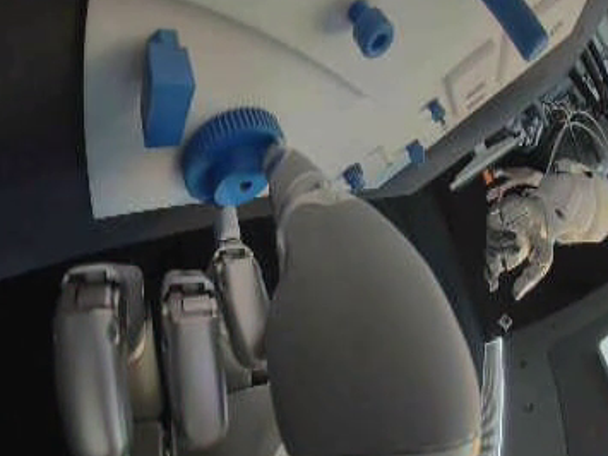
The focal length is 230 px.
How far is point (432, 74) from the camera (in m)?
0.139
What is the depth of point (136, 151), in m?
0.092
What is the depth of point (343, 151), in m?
0.201
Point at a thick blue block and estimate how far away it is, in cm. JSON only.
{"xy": [166, 69], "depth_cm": 5.1}
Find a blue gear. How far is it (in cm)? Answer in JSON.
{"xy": [221, 163], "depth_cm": 11.2}
